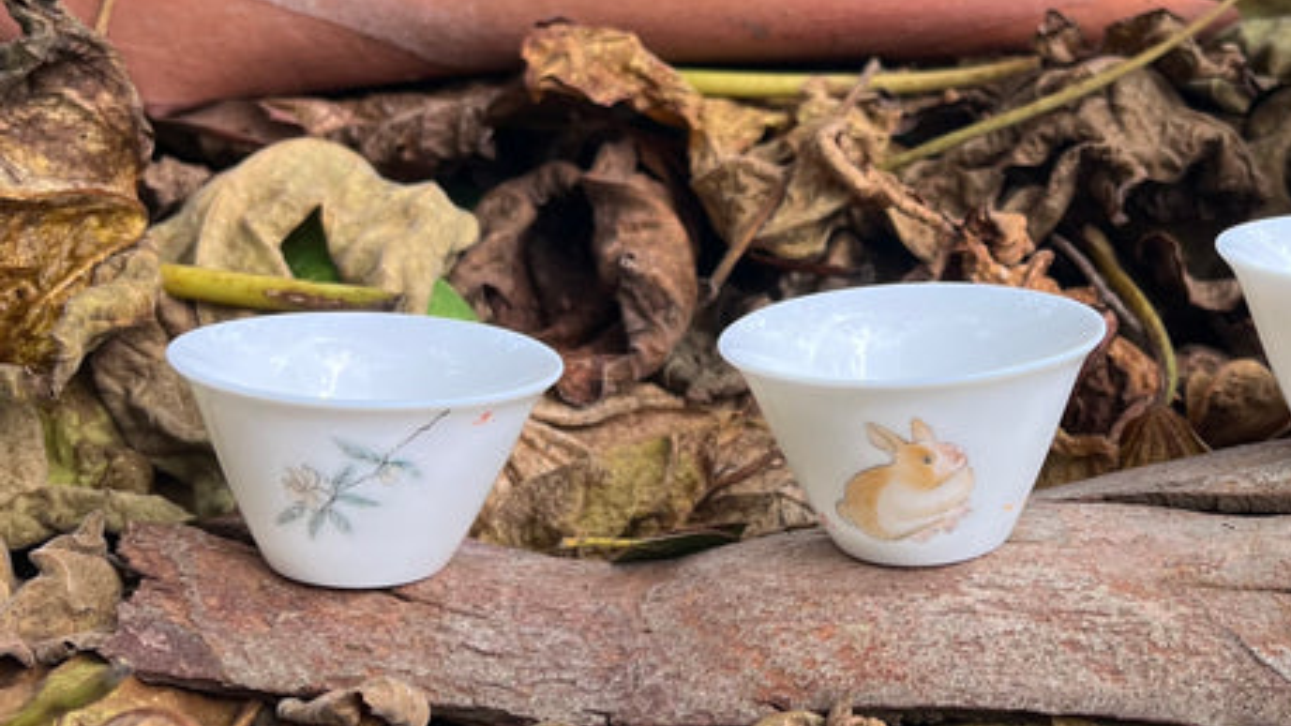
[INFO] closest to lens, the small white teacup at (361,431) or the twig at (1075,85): small white teacup
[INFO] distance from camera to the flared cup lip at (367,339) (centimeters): 47
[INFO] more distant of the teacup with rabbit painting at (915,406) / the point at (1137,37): point at (1137,37)
